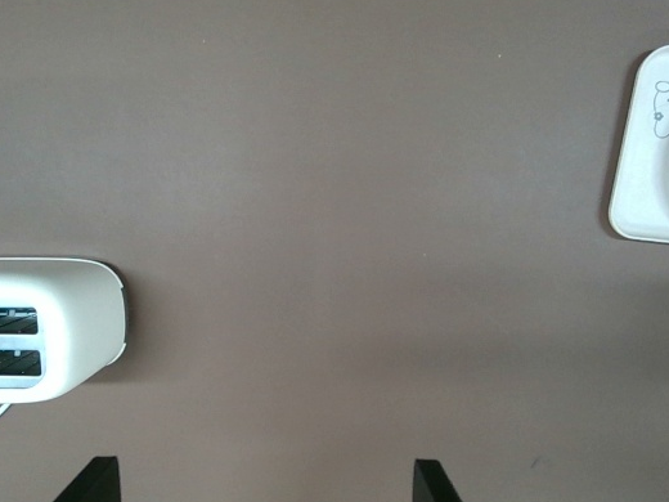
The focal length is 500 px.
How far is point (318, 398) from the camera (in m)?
0.646
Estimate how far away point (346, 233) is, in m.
0.612
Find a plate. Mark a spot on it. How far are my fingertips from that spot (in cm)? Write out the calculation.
Where the fingertips would meet: at (266, 488), depth ≈ 16.4 cm
Plate: at (655, 205), depth ≈ 59.9 cm
Ahead = object depth - fingertip depth = 59.9 - 16.4 = 43.5 cm
Right of the fingertips ≈ 44.5 cm
Down from the fingertips ≈ -17.8 cm
Total distance = sqrt(ahead^2 + right^2 + down^2) = sqrt(43.5^2 + 44.5^2 + (-17.8)^2) = 64.7 cm
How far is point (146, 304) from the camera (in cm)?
62.8
